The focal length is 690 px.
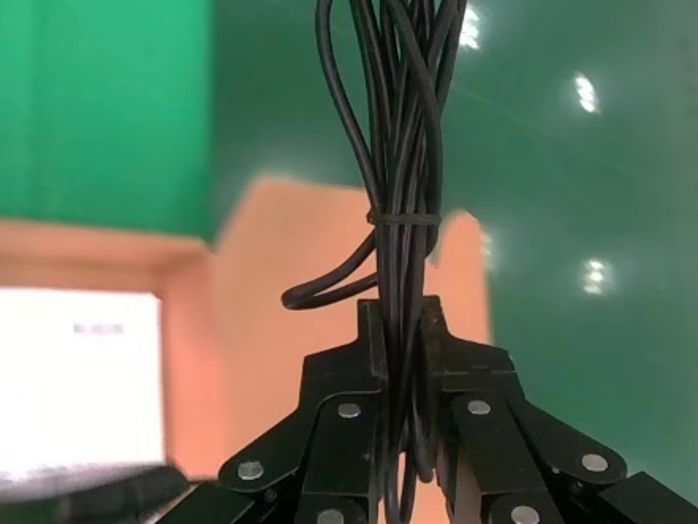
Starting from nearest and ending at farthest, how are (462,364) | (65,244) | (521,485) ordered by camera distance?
(521,485) → (462,364) → (65,244)

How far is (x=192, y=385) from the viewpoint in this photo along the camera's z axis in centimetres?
38.3

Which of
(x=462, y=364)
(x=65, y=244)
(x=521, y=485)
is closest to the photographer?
(x=521, y=485)

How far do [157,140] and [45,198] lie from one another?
0.09 m

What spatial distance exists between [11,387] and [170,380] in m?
0.08

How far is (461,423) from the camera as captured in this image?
10.8cm

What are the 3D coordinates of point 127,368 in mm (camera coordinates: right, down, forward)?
(-128, 62, 396)

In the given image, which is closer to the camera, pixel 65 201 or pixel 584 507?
pixel 584 507

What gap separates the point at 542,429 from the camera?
10.7 centimetres

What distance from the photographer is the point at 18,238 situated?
14.18 inches

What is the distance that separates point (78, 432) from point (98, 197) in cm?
14.0

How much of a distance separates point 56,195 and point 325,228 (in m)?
0.16

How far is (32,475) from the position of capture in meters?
0.35

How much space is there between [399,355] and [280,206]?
0.29 metres

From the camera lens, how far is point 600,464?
0.10 meters

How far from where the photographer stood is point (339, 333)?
42.8cm

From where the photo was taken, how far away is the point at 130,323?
402mm

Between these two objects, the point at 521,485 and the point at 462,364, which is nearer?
the point at 521,485

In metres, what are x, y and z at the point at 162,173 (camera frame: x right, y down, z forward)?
(-0.120, -0.056, 0.451)

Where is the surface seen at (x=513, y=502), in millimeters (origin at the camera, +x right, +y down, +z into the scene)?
(22, 32, 88)

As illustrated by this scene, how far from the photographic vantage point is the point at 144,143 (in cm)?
44.8
